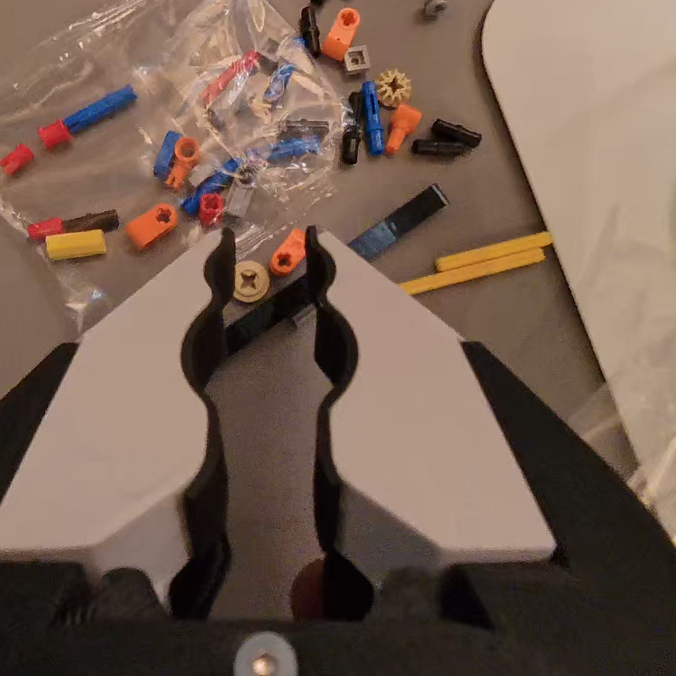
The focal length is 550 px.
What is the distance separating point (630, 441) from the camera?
0.191 metres

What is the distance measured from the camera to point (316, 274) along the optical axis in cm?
12.7

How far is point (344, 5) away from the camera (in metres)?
0.180

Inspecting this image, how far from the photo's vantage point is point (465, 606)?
6.7 cm

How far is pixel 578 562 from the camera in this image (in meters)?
0.069

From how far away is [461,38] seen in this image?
188 mm

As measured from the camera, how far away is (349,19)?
0.573 feet

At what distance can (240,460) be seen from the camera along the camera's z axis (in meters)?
0.168

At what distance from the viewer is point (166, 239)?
0.534 ft
